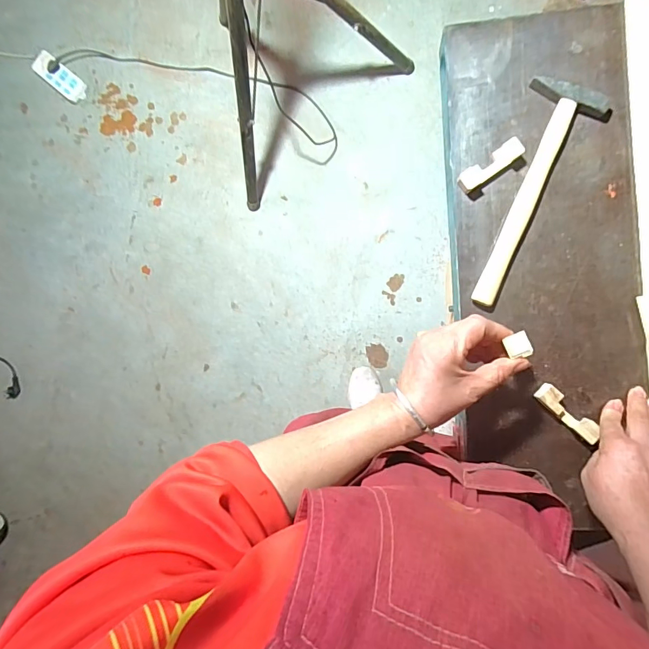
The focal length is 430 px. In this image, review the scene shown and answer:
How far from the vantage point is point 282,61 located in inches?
52.43

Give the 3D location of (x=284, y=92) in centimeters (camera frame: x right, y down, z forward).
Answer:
(-12.2, -71.4, 132.6)

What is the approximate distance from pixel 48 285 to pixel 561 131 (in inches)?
58.96

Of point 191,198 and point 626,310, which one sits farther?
point 191,198

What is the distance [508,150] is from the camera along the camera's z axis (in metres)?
0.514

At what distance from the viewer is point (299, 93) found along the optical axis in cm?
132.5

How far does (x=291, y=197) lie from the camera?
1.349 metres

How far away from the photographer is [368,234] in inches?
51.99

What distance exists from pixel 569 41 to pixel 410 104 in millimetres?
820

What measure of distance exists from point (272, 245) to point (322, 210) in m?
0.190

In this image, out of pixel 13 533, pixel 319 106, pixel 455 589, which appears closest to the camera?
pixel 455 589

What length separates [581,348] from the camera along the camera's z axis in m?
0.520

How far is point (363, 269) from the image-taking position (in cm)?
132.8

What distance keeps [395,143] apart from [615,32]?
816 mm

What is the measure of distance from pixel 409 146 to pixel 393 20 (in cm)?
38.8

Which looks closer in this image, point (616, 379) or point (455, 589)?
point (455, 589)

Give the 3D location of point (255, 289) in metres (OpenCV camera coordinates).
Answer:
(-0.220, -0.112, 1.364)

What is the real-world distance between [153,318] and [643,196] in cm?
129.6

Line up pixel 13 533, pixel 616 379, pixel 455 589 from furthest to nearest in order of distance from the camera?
pixel 13 533
pixel 616 379
pixel 455 589

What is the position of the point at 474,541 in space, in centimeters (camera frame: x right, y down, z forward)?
(8.1, 11.7, 23.1)

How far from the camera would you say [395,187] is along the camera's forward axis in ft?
4.279

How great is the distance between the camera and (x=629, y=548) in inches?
15.19

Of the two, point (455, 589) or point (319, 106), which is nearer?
point (455, 589)
